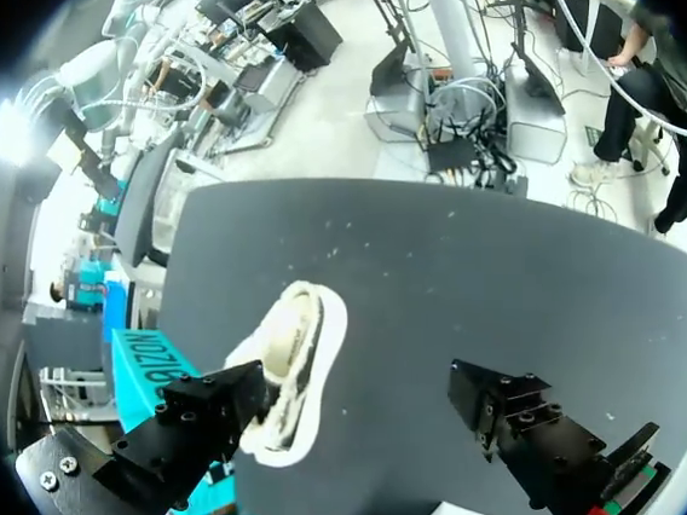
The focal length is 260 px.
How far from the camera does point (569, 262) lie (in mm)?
184

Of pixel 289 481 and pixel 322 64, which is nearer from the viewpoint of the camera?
pixel 289 481

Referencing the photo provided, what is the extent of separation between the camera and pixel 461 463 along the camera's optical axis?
7.36 inches

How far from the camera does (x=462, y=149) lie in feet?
2.92

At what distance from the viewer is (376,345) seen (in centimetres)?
27.0

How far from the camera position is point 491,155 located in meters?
0.84

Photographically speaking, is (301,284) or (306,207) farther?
(306,207)

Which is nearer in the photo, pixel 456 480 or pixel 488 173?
pixel 456 480

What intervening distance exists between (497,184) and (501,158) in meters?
0.15

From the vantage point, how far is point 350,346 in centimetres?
28.6

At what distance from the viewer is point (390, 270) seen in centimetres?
28.1

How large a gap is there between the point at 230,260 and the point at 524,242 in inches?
17.60

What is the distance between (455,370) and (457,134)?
1.06 metres

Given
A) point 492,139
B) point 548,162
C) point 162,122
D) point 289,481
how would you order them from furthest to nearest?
point 162,122 → point 492,139 → point 548,162 → point 289,481

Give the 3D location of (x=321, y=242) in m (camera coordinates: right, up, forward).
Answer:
(-0.029, 0.020, 0.337)

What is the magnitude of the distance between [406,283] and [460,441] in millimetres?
188

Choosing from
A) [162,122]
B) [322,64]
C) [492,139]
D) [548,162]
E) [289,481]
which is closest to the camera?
[289,481]

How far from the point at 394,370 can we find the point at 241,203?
1.293 ft

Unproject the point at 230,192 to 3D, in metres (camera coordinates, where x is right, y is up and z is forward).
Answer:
(-0.238, 0.139, 0.490)

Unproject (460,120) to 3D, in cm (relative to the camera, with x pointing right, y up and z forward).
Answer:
(48.2, 59.4, 89.2)

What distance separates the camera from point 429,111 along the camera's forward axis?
815 millimetres

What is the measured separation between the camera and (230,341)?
1.292 ft

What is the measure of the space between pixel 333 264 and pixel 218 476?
470 millimetres
